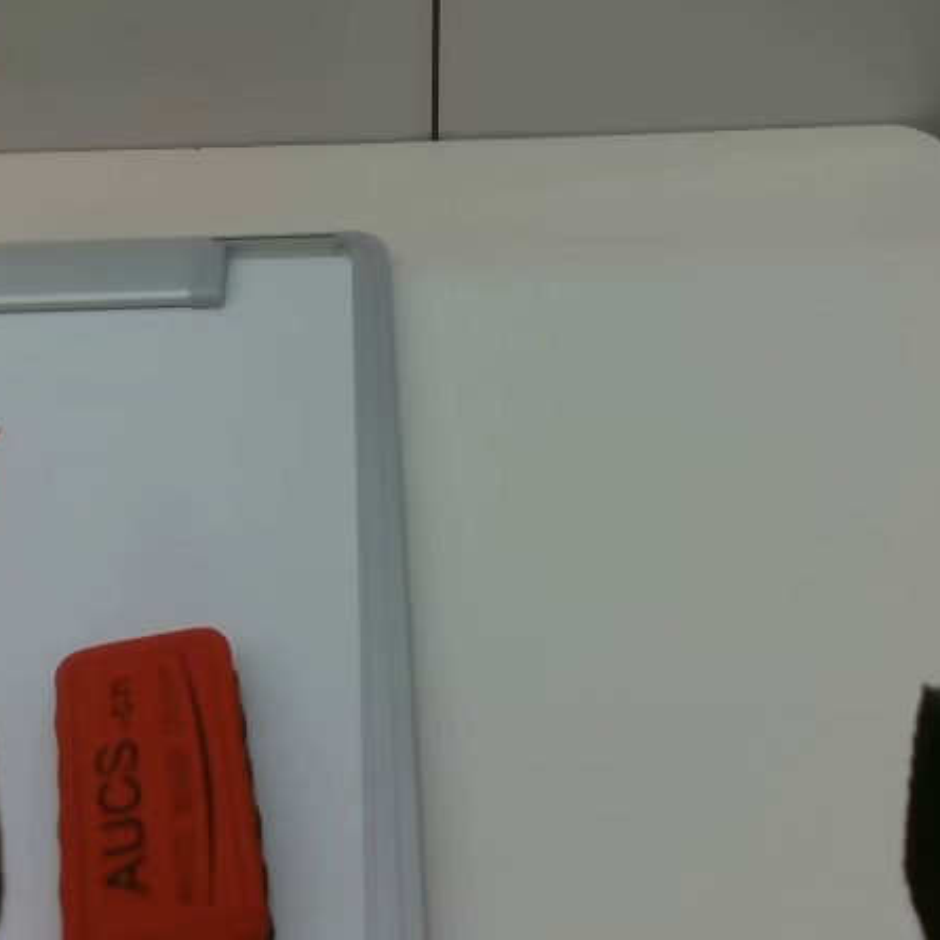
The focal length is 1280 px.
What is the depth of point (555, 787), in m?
0.403
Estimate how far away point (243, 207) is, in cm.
60.4
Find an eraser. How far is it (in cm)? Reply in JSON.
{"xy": [154, 774], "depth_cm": 37.2}
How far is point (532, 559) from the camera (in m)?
0.464
